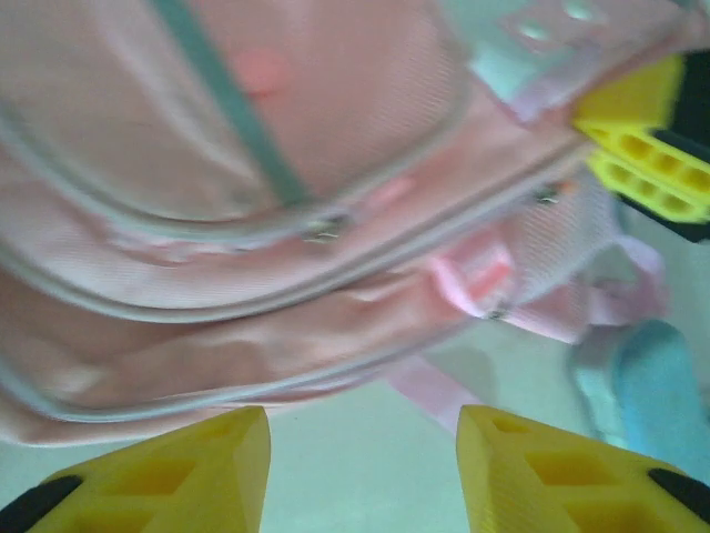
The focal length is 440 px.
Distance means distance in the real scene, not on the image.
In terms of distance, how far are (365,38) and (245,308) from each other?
104 millimetres

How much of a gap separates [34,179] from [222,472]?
0.100 metres

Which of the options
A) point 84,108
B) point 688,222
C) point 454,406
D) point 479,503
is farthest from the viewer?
point 454,406

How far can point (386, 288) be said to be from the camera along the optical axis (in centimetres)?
17.0

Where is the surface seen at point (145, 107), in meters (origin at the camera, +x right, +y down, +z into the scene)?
(-0.060, -0.045, 0.123)

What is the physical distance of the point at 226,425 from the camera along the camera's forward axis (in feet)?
0.268

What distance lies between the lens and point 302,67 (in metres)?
0.143

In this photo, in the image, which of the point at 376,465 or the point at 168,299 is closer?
the point at 168,299

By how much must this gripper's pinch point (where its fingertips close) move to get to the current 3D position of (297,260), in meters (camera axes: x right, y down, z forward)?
(-0.021, -0.036, 0.055)

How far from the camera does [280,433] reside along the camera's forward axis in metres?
0.207

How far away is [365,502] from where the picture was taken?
222 millimetres

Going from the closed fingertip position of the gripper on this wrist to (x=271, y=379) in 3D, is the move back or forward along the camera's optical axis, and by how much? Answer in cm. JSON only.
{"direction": "forward", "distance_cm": 6.2}

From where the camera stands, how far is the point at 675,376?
0.291m

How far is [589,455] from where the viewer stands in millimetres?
69

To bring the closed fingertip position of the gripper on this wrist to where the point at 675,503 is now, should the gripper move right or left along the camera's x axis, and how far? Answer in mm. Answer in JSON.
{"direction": "right", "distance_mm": 40}

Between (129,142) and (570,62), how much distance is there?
0.581ft

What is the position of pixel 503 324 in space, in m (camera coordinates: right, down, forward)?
(0.093, 0.039, 0.276)

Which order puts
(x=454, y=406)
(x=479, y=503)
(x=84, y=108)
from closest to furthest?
(x=479, y=503), (x=84, y=108), (x=454, y=406)

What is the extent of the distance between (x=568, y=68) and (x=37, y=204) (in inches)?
7.95

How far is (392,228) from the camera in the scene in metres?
0.157

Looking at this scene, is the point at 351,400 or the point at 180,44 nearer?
the point at 180,44

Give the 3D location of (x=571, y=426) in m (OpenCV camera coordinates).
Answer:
(0.146, 0.110, 0.293)

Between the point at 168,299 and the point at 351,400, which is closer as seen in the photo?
the point at 168,299

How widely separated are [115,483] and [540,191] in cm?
17.4

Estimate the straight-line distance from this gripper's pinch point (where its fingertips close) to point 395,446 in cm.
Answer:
15.5

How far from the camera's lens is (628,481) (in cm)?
6.1

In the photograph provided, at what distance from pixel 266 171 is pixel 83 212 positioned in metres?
0.053
